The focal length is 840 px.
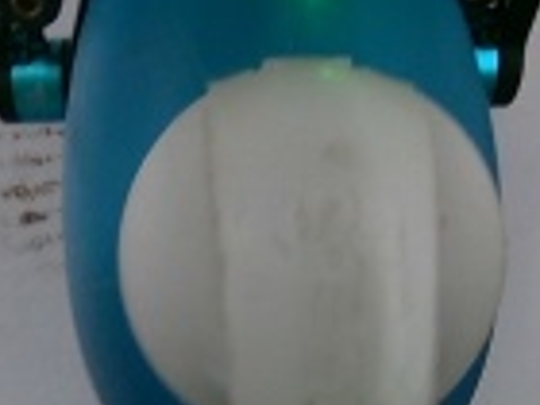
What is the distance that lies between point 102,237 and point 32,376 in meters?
0.262

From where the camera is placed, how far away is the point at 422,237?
0.069 metres

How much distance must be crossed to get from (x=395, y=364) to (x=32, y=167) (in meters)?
0.294

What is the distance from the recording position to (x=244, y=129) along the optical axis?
73 mm

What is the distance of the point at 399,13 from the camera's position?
0.101 meters

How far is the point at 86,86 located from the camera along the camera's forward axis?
10.7 cm

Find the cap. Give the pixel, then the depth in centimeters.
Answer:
(310,287), 6.9 centimeters

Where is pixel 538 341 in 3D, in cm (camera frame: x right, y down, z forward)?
(11.0, 5.8, 35.2)

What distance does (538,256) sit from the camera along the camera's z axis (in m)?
0.353

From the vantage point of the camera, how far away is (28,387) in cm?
33.8

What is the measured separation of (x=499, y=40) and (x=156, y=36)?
0.071 meters

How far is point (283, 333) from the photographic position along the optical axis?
0.070 metres

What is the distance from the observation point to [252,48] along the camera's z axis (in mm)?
93

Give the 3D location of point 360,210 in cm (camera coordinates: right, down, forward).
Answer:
(0.7, 0.1, 6.8)
